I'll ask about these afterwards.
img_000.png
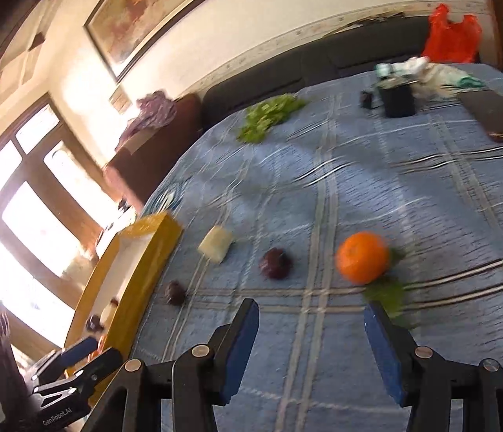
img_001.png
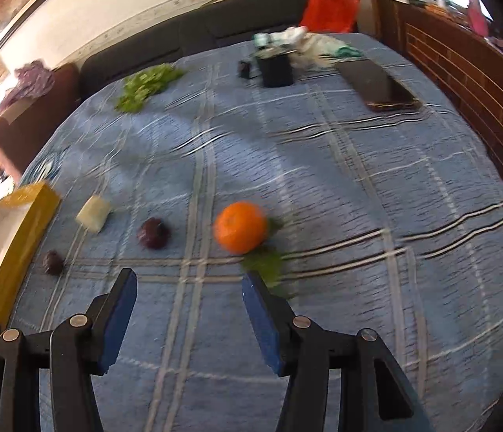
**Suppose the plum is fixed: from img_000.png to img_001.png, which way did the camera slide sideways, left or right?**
right

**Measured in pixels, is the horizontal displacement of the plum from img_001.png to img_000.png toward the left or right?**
right

